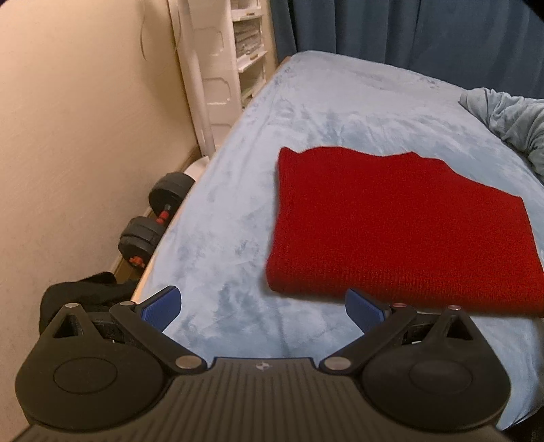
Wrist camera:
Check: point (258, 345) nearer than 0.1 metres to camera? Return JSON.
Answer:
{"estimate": false}
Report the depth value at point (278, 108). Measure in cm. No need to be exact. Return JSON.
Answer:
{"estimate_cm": 60}
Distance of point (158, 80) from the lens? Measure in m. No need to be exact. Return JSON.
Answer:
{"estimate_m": 0.78}
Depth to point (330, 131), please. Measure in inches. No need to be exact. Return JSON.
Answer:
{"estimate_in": 21}
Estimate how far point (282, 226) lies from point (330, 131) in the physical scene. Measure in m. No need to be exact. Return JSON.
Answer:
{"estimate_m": 0.34}
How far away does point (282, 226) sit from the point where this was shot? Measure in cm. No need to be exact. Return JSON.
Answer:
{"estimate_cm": 30}
